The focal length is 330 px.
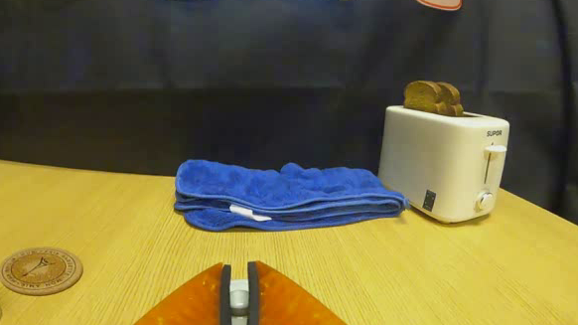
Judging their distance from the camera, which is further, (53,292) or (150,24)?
(150,24)

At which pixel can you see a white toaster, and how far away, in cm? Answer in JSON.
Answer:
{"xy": [444, 160], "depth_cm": 41.1}

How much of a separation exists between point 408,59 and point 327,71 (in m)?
0.186

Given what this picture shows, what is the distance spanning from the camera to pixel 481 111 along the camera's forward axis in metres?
0.661

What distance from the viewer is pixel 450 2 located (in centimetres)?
57.8

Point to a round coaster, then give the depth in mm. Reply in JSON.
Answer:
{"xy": [41, 270], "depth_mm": 224}

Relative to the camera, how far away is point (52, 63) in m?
0.465

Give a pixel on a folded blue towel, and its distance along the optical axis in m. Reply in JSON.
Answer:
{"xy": [284, 195], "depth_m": 0.460}

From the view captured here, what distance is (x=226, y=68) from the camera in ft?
1.751

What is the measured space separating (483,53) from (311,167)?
524 mm

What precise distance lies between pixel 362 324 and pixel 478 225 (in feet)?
0.952

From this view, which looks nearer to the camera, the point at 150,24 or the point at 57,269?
the point at 57,269

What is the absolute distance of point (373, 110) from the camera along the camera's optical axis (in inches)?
24.01

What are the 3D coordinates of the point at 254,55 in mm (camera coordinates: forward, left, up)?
(535, 57, 216)

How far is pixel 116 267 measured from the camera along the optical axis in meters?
0.275

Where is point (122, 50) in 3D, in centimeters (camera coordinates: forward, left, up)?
(48.8, 29.9, 22.9)

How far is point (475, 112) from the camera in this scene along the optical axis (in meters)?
0.659

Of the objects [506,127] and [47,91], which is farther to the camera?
[47,91]

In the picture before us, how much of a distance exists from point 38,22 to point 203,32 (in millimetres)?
355

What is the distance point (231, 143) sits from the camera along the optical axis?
58.2 centimetres
